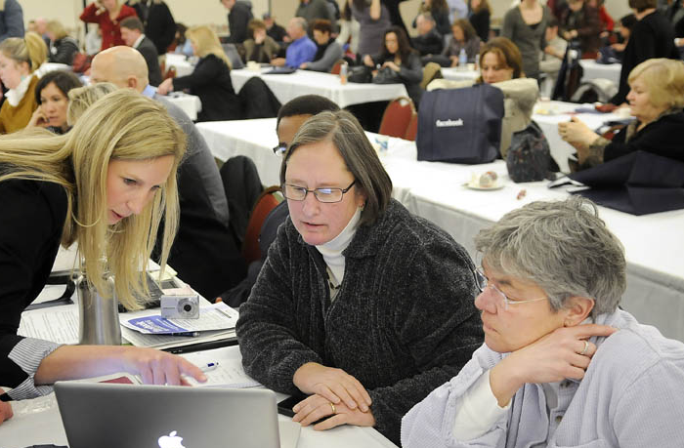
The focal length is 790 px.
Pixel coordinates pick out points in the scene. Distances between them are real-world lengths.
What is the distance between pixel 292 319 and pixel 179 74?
312 inches

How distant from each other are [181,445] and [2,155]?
0.68 m

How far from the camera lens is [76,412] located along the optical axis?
1.18 meters

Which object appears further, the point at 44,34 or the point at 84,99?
the point at 44,34

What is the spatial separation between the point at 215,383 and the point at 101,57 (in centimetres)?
275

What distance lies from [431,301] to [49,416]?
791 mm

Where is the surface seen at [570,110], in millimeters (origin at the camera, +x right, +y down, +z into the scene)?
(1580, -785, 5511)

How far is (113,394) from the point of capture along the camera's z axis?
114 cm

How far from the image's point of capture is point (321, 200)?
1665mm

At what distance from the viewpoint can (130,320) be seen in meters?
2.00

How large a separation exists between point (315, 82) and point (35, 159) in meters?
5.69

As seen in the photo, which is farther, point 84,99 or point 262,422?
point 84,99

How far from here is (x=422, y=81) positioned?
7250 millimetres

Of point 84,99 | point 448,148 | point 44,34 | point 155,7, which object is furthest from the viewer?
point 44,34

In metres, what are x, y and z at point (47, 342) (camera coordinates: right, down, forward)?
(-0.53, 0.21, 1.44)

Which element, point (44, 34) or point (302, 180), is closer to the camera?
point (302, 180)

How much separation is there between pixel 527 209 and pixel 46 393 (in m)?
0.91

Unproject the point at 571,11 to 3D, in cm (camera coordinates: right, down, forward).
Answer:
(355, -330, 1231)

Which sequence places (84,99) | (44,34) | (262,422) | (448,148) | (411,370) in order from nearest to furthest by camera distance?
(262,422) < (411,370) < (84,99) < (448,148) < (44,34)

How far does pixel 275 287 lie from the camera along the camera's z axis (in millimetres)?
1846

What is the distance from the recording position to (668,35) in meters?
5.95

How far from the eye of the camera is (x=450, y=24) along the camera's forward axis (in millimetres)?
11193

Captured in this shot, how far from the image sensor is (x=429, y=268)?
64.8 inches
